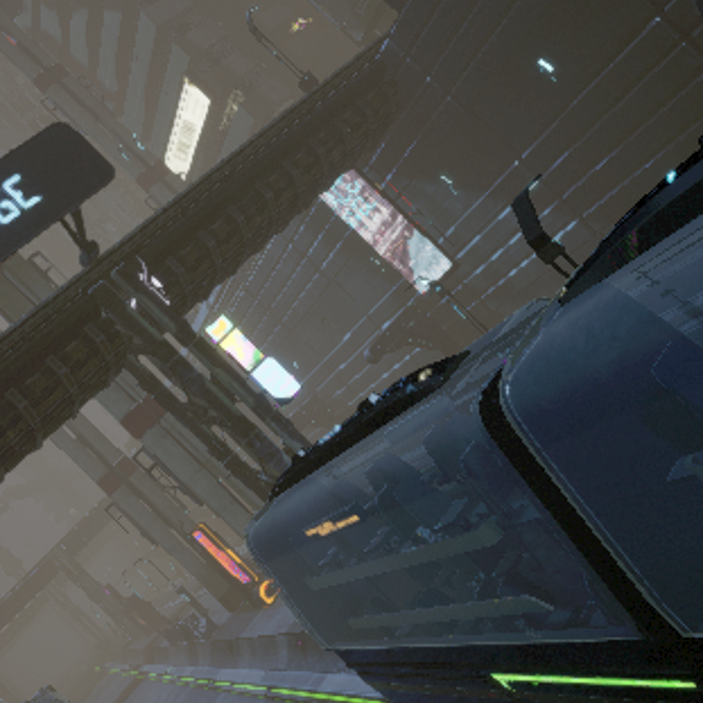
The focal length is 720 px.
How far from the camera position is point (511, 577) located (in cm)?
942

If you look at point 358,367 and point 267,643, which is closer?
point 267,643

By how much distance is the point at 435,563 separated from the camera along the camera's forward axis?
13.4 m

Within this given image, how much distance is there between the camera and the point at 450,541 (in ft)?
27.7

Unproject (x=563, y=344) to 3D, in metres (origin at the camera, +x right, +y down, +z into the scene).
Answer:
(1.92, -0.02, 7.12)

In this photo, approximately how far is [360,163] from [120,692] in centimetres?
4809

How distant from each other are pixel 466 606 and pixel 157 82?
5329cm

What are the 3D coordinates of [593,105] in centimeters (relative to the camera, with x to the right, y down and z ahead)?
(688, -709, 2332)

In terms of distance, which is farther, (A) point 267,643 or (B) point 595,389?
(A) point 267,643

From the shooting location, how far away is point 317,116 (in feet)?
79.3

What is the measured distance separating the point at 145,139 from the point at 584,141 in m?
43.5

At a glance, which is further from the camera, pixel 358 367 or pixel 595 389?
pixel 358 367

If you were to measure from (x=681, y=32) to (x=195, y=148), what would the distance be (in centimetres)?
3898

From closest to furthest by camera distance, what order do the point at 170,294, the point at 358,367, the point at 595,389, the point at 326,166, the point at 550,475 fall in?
the point at 550,475 → the point at 595,389 → the point at 170,294 → the point at 326,166 → the point at 358,367

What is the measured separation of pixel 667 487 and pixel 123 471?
34.4 metres

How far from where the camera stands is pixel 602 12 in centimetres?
2181

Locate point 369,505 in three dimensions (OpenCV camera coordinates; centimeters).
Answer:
(26, 285, 1312)

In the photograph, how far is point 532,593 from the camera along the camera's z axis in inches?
369

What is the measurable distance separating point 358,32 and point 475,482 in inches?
1446

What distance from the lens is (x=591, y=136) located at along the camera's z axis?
2395 cm

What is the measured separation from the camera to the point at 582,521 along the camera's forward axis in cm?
699

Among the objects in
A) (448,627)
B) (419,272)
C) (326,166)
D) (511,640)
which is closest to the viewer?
(511,640)

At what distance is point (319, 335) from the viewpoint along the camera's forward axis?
39633 millimetres
